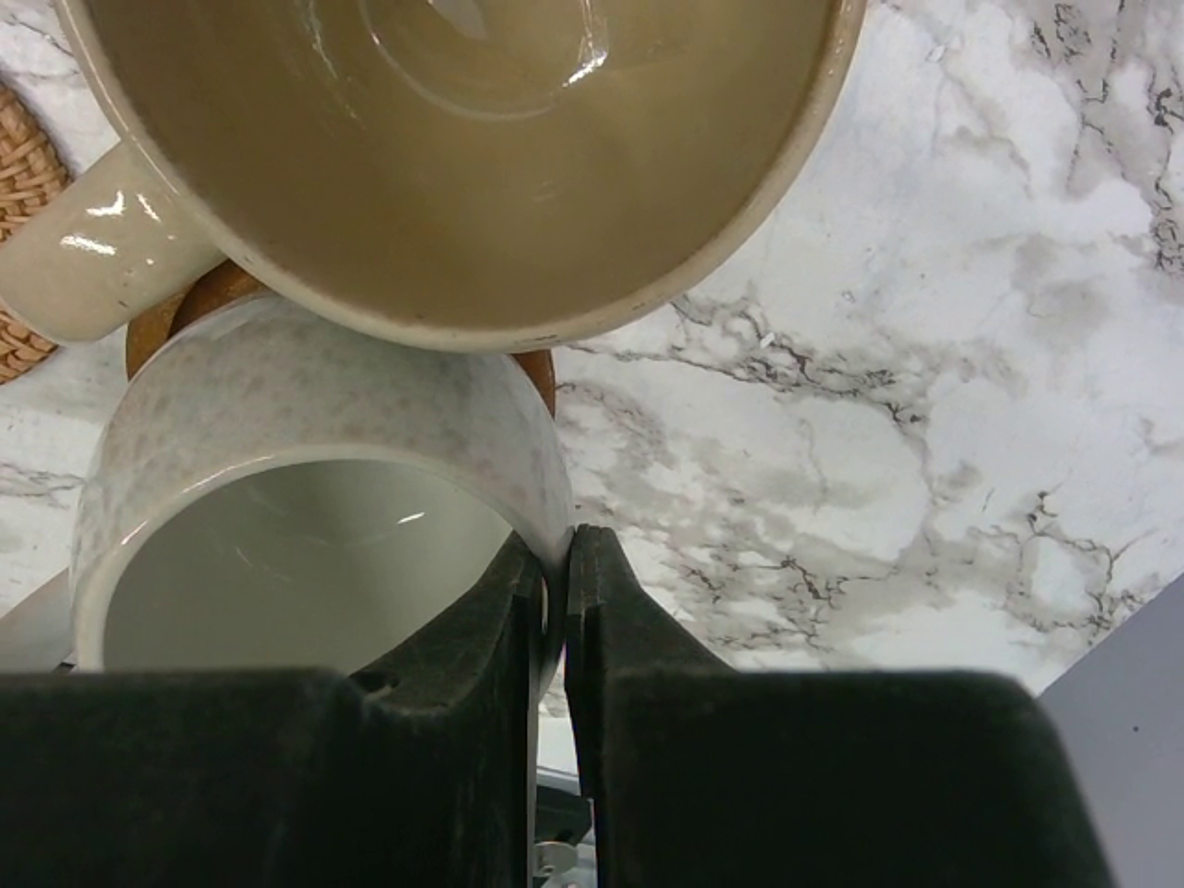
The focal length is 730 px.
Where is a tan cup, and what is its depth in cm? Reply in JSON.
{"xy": [450, 174], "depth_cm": 13.5}
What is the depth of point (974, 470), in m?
0.245
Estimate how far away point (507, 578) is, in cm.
11.0
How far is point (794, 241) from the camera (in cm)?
19.4
